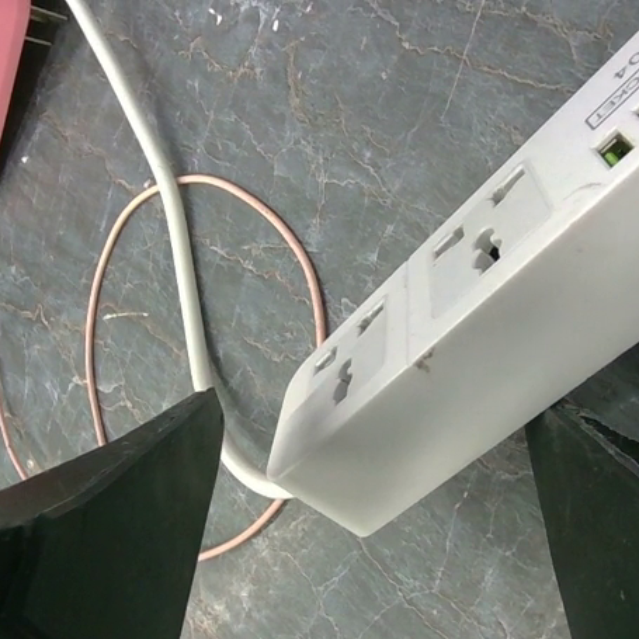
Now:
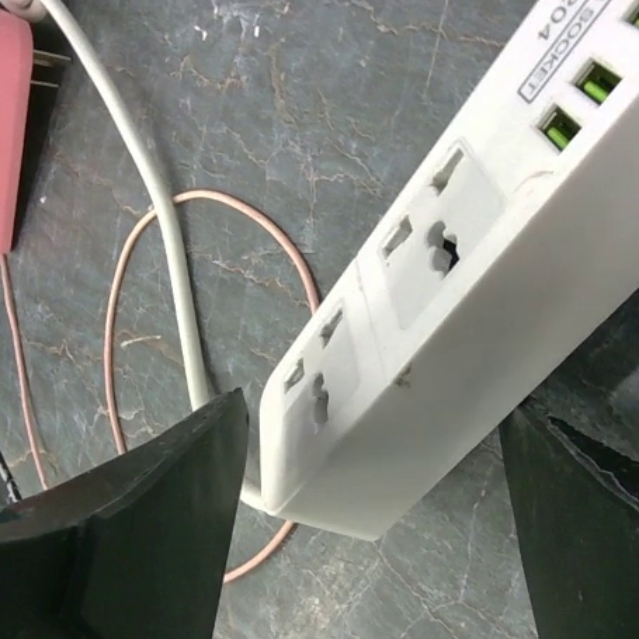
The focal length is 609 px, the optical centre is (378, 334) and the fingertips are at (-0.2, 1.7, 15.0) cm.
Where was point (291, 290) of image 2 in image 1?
[291, 285]
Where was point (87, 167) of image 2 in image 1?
[78, 133]
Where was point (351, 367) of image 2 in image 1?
[379, 352]
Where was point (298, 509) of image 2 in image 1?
[299, 480]
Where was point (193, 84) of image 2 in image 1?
[202, 67]
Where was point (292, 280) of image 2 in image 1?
[293, 276]
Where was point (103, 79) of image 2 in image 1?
[102, 45]
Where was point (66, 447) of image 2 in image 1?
[34, 413]
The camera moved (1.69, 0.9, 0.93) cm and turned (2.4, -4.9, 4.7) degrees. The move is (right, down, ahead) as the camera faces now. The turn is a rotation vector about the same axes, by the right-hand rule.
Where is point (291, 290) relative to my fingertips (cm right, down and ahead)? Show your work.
In image 1: (291, 285)
Lens distortion: small
Corrected for the turn = (291, 285) rotated by (-2.4, 4.9, -4.7) degrees = (341, 316)
Disparity in x = 341 - 291 = 50 px
Pixels from centre = 341 - 378 = -37 px
Depth = (focal length * move right - pixels from centre * move ahead) / disparity = (609 * 1.69 - (-37) * 0.93) / 50 = (1029.21 - (-34.41)) / 50 = 1063.62 / 50 = 21.3 cm
Right of the camera = (x - centre x) * depth / focal length = (291 - 378) * 21.3 / 609 = -3.0 cm
Down from the camera = (y - centre y) * depth / focal length = (290 - 334) * 21.3 / 609 = -1.5 cm
Offset = (right, down, depth) - fingertips = (-3.0, -1.5, 21.3) - (-0.2, 1.7, 15.0) = (-2.8, -3.2, 6.3) cm
Between the fingers? no
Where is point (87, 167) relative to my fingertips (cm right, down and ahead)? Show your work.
In image 1: (78, 133)
Lens distortion: small
Corrected for the turn = (78, 133) rotated by (-2.4, 4.9, -4.7) degrees = (130, 190)
Disparity in x = 130 - 87 = 43 px
Pixels from centre = 130 - 378 = -248 px
Depth = (focal length * move right - pixels from centre * move ahead) / disparity = (609 * 1.69 - (-248) * 0.93) / 43 = (1029.21 - (-230.64)) / 43 = 1259.85 / 43 = 29.3 cm
Right of the camera = (x - centre x) * depth / focal length = (87 - 378) * 29.3 / 609 = -14.0 cm
Down from the camera = (y - centre y) * depth / focal length = (167 - 334) * 29.3 / 609 = -8.0 cm
Offset = (right, down, depth) - fingertips = (-14.0, -8.0, 29.3) - (-0.2, 1.7, 15.0) = (-13.8, -9.7, 14.3) cm
Between the fingers? no
